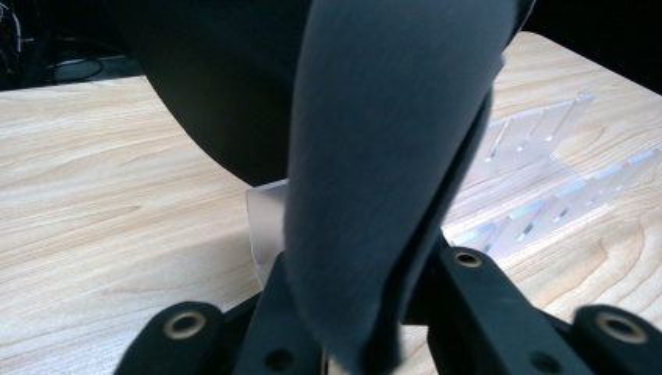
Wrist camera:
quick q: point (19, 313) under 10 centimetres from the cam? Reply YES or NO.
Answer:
NO
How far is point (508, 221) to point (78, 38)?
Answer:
1741 millimetres
